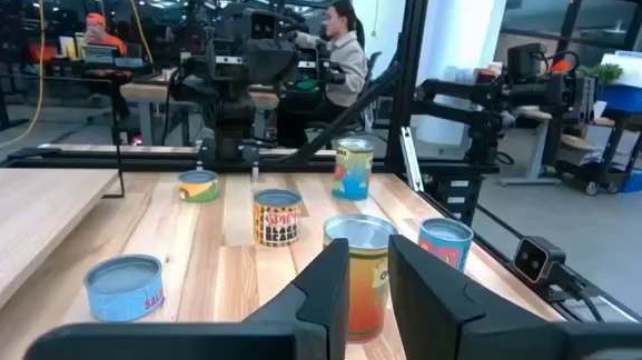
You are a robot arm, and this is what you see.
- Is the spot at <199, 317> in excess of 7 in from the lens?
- Yes.
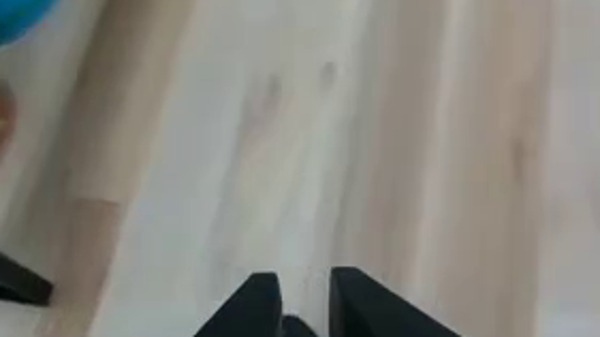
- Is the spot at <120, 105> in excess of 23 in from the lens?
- No.
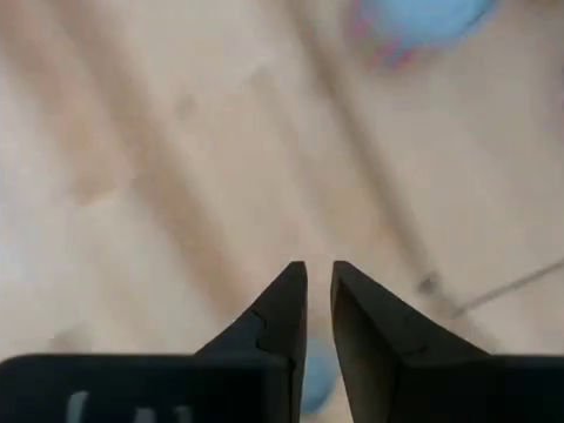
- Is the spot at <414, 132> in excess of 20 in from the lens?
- No.
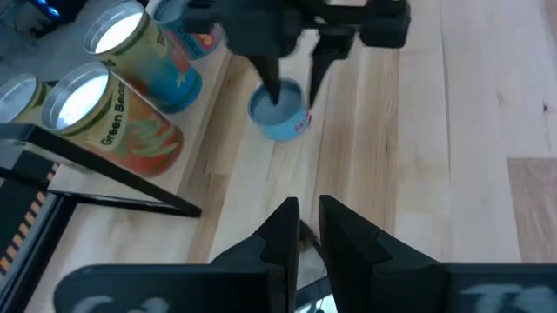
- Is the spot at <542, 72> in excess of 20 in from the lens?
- No.
